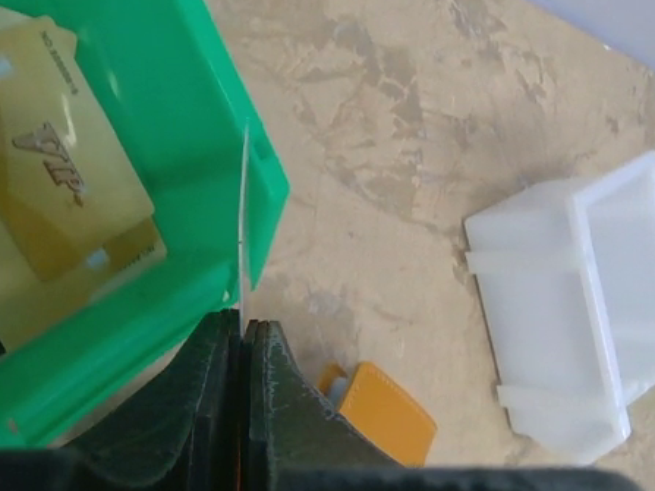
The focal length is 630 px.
Check the photo: how much farther is the spot at pixel (507, 361) than the spot at pixel (607, 333) in centimetres?

5.6

How far does the camera sit from the spot at pixel (638, 283) in centimetres?

44.5

How far is the spot at pixel (158, 16) from me, looking through this camera in centimetres?

19.6

